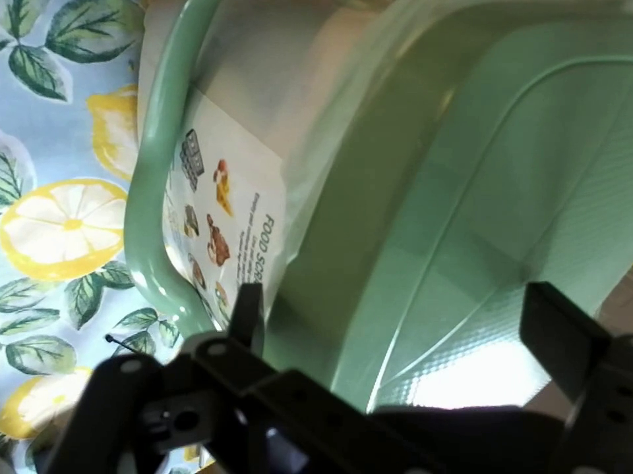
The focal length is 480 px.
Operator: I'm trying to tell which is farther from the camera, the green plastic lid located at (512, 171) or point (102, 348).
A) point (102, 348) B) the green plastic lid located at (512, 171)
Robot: A
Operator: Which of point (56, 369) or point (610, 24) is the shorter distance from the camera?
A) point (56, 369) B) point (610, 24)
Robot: B
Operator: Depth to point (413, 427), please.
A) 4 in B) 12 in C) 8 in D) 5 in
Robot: A
